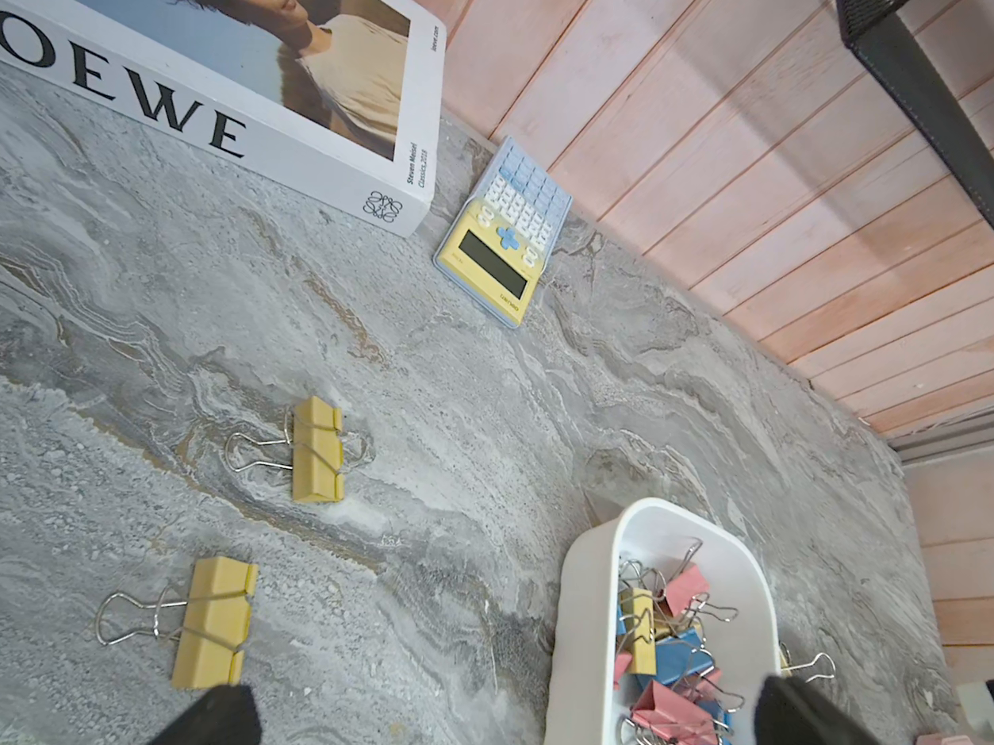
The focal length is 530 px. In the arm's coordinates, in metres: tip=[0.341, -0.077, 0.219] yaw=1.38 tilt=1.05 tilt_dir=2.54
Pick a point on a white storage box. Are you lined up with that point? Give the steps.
White storage box: at (569, 651)
Spot straight below the gripper: (259, 684)
Error right in the picture ≈ 0.163 m
Error up in the picture ≈ 0.014 m
Picture right, in the arm's axes = (cos(yaw), sin(yaw)) = (cos(1.38), sin(1.38)) = (0.190, 0.982)
Picture up, in the arm's axes = (-sin(yaw), cos(yaw)) = (-0.982, 0.190)
Move = error right × picture right + error up × picture up = 0.163 × (0.190, 0.982) + 0.014 × (-0.982, 0.190) = (0.017, 0.163) m
Target = tip + move = (0.341, -0.077) + (0.017, 0.163) = (0.358, 0.086) m
Length of the move = √(0.017² + 0.163²) = 0.164 m
Lined up (within 0.02 m)? 0.164 ≥ 0.02, so no
